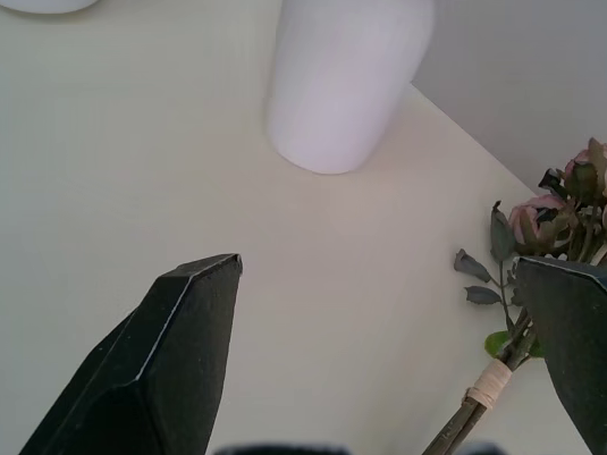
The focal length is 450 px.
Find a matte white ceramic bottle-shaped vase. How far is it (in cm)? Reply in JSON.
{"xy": [356, 17], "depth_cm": 21.6}
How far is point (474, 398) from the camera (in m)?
0.219
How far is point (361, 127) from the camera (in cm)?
25.8
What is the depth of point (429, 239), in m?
0.297
